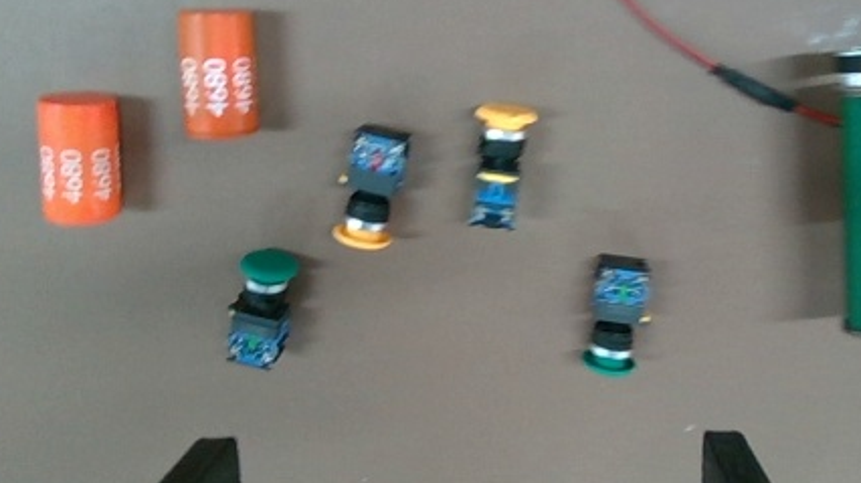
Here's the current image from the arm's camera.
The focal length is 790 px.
- What's the hand-relative offset to the orange cylinder at pixel (x=81, y=186)?
- left: 27.8 centimetres; up: 1.2 centimetres; forward: 34.2 centimetres
- Horizontal alignment with the green cap at pixel (x=269, y=267) requires moving which way, left or right?
- left
- Along the tool's pointing axis, how far past the tip is the green cap at pixel (x=269, y=267)?
- 36.4 centimetres
